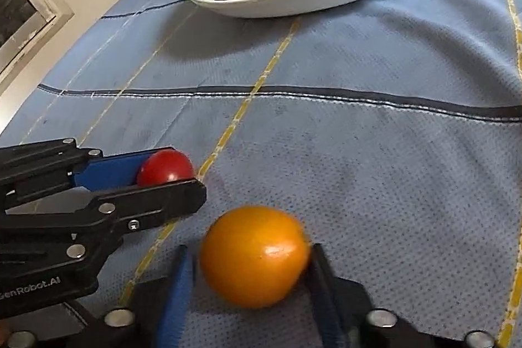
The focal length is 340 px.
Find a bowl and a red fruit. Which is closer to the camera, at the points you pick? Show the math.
Bowl: pixel (305, 5), depth ≈ 20.5 cm
Red fruit: pixel (165, 166), depth ≈ 16.0 cm
Comparison: 16.0 < 20.5
Closer: red fruit
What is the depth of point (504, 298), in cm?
8.5
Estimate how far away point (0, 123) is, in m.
0.987
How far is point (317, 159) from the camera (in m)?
0.156
